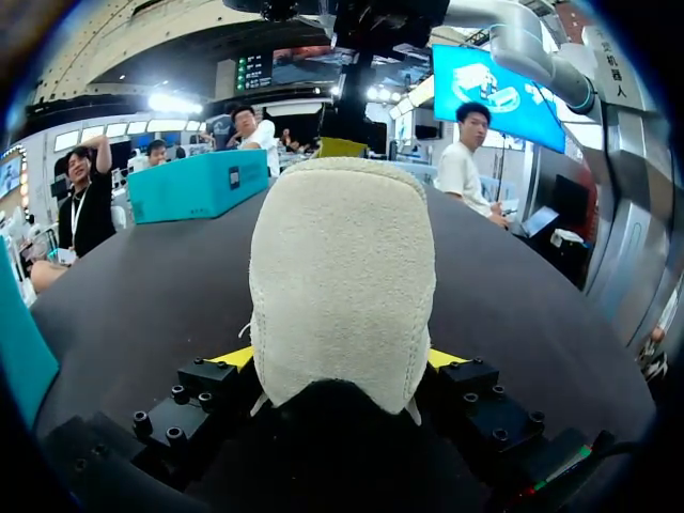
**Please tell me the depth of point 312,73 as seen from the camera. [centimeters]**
421.9 cm

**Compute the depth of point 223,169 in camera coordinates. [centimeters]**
42.6 cm

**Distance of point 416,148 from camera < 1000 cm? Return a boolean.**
true

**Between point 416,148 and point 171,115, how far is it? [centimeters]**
631.8 cm

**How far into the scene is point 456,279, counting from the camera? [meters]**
0.234 m

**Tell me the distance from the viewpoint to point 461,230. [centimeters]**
38.6 cm

